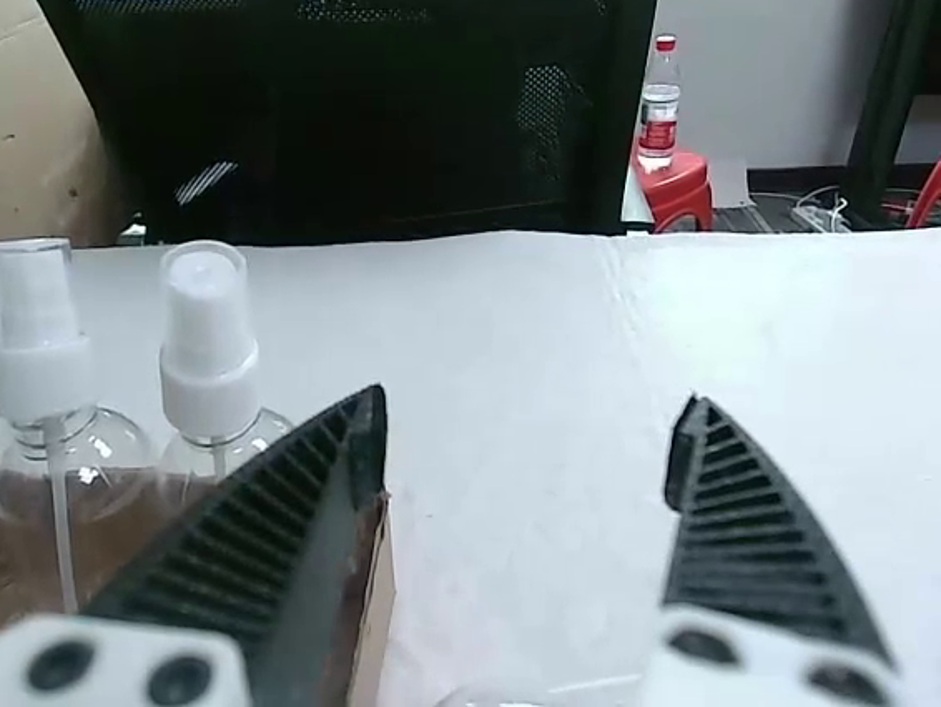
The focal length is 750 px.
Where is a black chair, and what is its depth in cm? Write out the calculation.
Pixel: (348, 59)
Edge pixels: (77, 77), (642, 77)
Size in pixels = 642 - 77 = 565 px
Actual size ≈ 41.2 cm
Distance = focal length × actual size / size in pixels = 750 × 41.2 / 565 = 54.7 cm
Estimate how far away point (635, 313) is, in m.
0.418
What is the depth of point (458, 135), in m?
0.580
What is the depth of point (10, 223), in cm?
123.1
